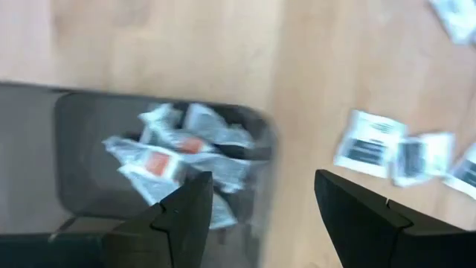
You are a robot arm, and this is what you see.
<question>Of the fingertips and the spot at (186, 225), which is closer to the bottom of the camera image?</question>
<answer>The spot at (186, 225) is nearer the bottom of the camera image than the fingertips.</answer>
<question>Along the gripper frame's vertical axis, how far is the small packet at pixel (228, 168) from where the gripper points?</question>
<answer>It's 4.4 centimeters down.</answer>
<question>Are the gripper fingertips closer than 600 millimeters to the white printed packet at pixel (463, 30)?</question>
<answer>Yes.</answer>
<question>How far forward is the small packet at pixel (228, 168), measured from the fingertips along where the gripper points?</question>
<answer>The small packet at pixel (228, 168): 9.5 centimeters.</answer>
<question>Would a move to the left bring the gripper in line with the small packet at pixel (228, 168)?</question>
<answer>Yes.</answer>
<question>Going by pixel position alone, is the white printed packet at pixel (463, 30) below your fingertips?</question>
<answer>No.</answer>
